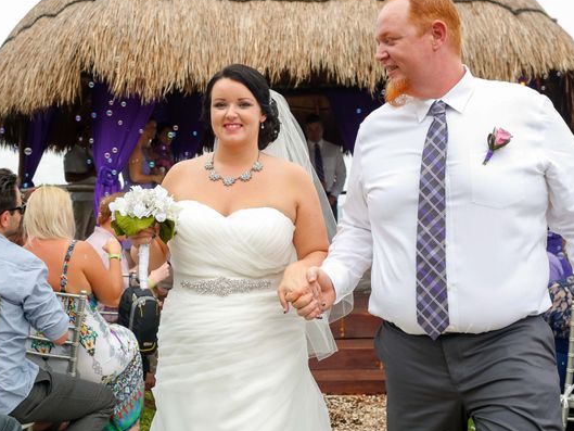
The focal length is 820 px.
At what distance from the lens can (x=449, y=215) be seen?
2.56 m

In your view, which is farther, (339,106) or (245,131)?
(339,106)

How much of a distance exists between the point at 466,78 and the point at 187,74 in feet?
20.2

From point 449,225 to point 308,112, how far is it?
10.2 m

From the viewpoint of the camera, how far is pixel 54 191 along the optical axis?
4728 millimetres

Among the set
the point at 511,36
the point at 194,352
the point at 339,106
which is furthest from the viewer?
the point at 339,106

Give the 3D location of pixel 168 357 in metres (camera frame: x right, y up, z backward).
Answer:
(-0.49, -0.59, -3.40)

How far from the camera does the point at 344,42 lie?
8.68 m

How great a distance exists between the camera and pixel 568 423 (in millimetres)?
5250

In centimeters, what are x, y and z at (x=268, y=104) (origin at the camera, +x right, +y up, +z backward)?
(-8, 49, -360)

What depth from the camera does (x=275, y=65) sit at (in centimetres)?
867

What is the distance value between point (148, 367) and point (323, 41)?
4160 millimetres

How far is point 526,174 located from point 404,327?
616 millimetres

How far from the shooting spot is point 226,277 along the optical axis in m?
3.38

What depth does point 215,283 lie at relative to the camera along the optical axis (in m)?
3.37

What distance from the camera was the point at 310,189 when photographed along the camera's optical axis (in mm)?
3534

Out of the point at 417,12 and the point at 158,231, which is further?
the point at 158,231

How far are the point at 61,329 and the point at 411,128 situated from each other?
2.02m

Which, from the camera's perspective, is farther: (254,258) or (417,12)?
(254,258)

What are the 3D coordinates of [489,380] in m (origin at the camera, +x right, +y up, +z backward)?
(0.61, -0.50, -2.46)

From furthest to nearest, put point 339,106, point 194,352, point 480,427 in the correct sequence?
point 339,106, point 194,352, point 480,427

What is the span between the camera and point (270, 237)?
3.35 meters

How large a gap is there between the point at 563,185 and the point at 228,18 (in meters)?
6.69
